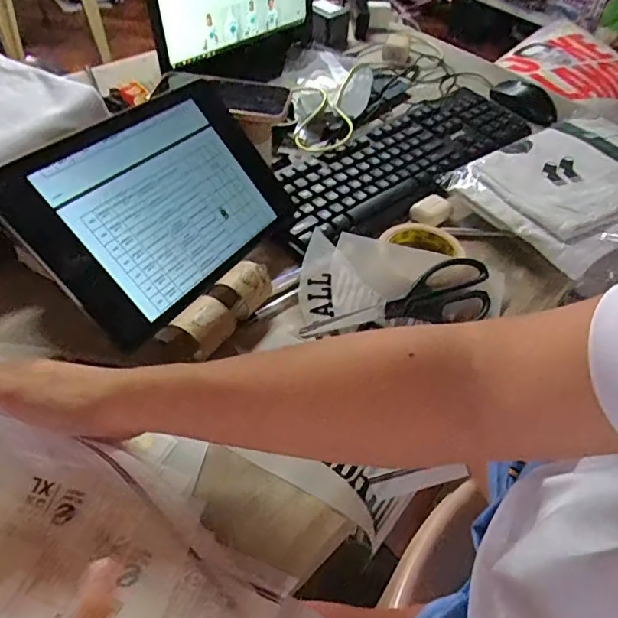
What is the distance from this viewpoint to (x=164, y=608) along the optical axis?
323 mm

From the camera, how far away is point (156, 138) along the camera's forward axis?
1.594 feet

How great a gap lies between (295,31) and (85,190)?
616mm

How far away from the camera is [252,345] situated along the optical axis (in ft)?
1.60

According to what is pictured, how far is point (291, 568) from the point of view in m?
0.35

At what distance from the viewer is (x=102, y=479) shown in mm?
366

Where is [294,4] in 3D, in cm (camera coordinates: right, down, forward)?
(-2.4, -50.7, 86.4)

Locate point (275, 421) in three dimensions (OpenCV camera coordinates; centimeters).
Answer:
(-1.9, 6.7, 30.9)

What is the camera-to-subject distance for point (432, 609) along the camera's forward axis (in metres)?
0.55

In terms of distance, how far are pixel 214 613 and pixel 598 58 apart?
134.2 cm

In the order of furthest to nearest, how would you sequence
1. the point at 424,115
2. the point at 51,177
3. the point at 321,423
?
the point at 424,115 > the point at 51,177 > the point at 321,423

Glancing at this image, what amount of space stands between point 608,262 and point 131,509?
1.705ft

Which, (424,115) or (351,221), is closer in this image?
(351,221)

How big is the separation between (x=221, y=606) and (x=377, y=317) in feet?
0.91

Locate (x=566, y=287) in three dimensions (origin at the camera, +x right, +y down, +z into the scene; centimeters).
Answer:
(27.9, -2.4, 54.9)

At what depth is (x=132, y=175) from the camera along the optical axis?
0.46 meters

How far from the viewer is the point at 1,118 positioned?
52.4 cm

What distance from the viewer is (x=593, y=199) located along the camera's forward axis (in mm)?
580

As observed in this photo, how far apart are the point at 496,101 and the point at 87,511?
780 millimetres

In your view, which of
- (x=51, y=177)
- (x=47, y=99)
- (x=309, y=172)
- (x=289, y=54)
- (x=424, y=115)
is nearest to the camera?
(x=51, y=177)

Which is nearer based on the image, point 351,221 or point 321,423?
point 321,423

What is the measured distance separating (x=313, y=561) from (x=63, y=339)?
0.29 m

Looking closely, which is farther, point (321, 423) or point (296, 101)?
point (296, 101)
